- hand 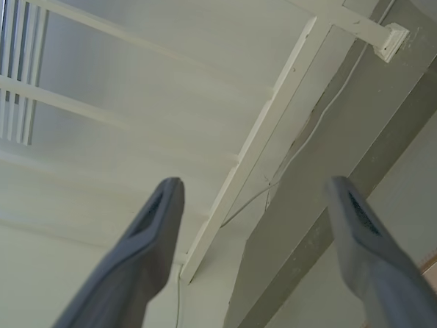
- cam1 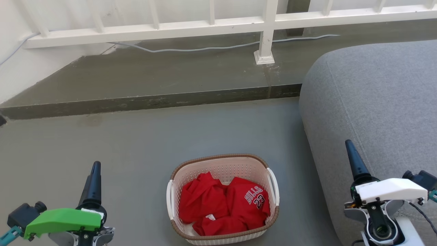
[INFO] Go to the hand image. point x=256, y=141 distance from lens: 843 millimetres
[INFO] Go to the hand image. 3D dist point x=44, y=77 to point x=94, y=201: 373 millimetres
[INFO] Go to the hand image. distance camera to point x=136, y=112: 1083 millimetres
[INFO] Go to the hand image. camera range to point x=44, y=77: 1017 millimetres
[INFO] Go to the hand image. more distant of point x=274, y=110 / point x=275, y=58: point x=275, y=58
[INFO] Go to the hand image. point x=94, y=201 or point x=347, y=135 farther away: point x=94, y=201
